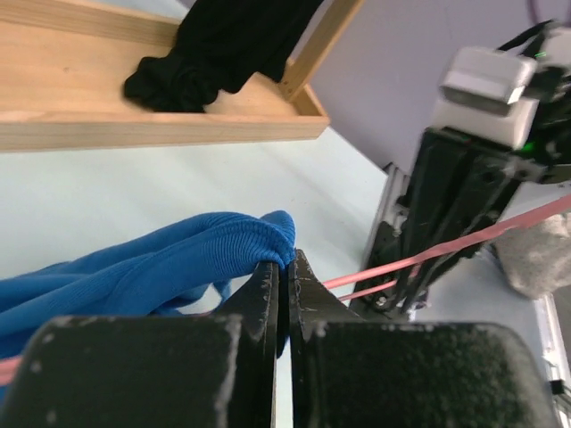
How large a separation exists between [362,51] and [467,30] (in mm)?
193

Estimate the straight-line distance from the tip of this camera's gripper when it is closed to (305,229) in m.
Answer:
0.43

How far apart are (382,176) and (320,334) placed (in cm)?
80.1

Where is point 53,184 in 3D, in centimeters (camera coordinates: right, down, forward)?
(-27.6, -3.8, 40.6)

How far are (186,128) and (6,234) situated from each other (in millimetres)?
256

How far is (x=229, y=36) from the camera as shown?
1.819 ft

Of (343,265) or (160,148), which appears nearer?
(160,148)

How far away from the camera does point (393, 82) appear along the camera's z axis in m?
0.73

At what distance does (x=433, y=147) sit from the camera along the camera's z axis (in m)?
0.24

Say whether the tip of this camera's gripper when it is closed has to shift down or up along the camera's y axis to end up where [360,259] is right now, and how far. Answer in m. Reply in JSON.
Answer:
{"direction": "down", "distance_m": 0.057}

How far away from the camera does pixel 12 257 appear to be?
0.35 meters

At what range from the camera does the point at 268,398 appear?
6.5 cm

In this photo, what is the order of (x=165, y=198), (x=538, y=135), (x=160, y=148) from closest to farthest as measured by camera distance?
(x=538, y=135) → (x=165, y=198) → (x=160, y=148)

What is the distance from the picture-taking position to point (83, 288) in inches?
5.89

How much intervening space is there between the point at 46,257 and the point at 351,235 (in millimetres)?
460

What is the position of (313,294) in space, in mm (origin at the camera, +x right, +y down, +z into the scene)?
(7, 21, 93)

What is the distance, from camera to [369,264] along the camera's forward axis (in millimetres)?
614

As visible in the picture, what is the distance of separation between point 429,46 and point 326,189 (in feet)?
1.11

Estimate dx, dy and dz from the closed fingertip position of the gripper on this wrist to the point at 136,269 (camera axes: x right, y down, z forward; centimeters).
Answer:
(-6.5, 0.5, 0.2)

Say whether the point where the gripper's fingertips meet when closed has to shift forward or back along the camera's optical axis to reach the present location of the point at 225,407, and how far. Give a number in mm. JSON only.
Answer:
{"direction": "back", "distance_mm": 114}

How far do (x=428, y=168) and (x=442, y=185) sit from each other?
0.050 feet

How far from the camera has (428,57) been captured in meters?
0.68

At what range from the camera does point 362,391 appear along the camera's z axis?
0.098 feet

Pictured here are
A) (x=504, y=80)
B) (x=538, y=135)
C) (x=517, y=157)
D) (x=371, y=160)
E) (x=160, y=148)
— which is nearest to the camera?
(x=504, y=80)

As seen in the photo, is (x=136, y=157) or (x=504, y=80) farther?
(x=136, y=157)

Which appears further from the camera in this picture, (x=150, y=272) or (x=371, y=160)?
(x=371, y=160)

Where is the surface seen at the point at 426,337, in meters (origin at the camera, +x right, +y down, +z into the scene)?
(0.013, 0.011, 0.033)
